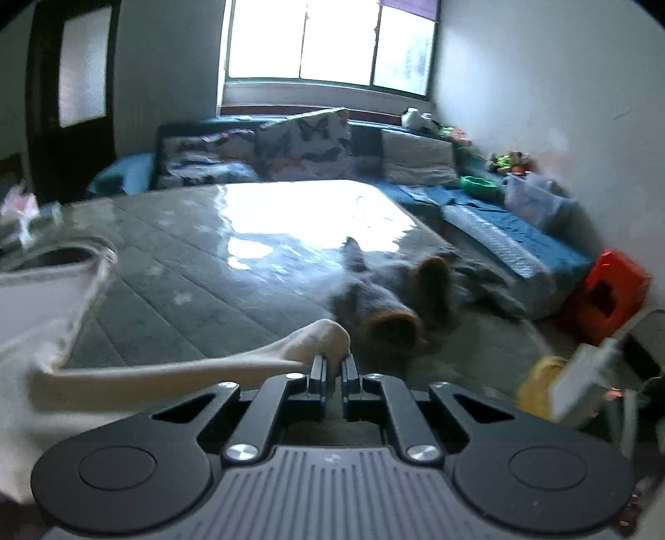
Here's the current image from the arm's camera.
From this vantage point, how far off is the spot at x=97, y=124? That's 157.3 centimeters.
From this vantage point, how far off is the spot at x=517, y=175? That's 173.1 centimeters.
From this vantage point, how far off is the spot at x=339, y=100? That's 244.1 centimeters.
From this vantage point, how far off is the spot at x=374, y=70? That's 246.9 centimeters.
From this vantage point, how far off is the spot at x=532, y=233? That's 146.1 centimeters.
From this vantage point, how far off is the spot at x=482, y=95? That's 203.6 centimeters.
